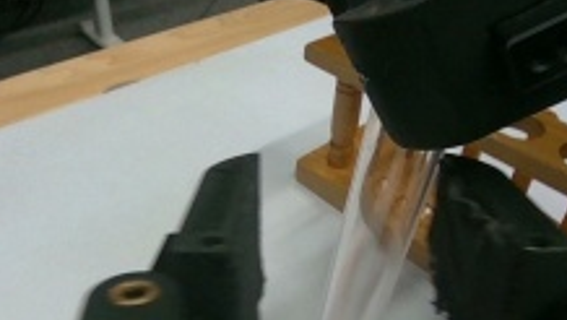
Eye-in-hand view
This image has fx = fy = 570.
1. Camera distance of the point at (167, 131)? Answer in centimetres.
Approximately 36 centimetres.
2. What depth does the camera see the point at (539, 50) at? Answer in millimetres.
It's roughly 61 millimetres from the lens.
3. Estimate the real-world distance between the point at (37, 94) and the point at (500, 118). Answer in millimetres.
Looks like 418 millimetres.
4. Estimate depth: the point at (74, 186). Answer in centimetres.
The camera is 32 centimetres from the point at (74, 186).
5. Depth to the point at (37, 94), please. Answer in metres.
Around 0.43 metres.
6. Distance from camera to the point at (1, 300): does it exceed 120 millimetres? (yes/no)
Yes
